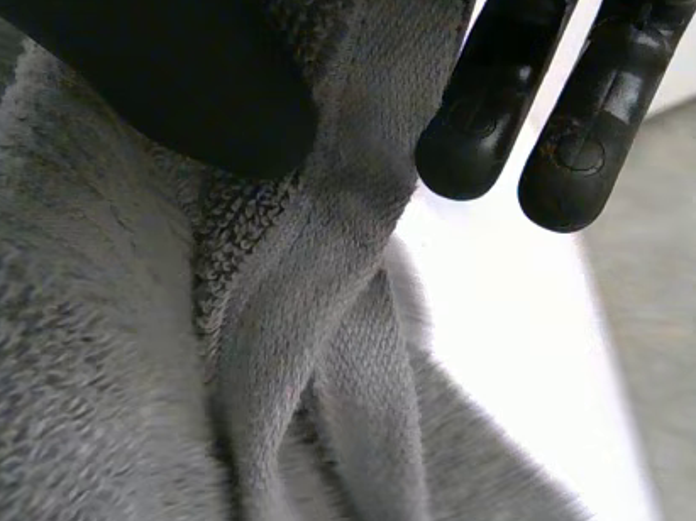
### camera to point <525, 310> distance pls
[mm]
454

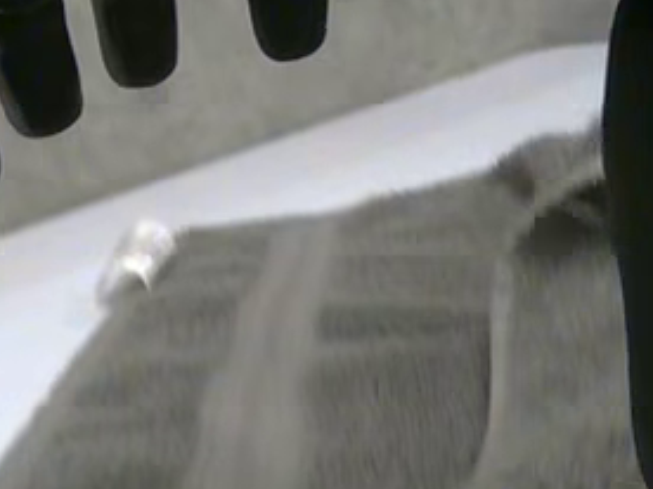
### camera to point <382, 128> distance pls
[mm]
750

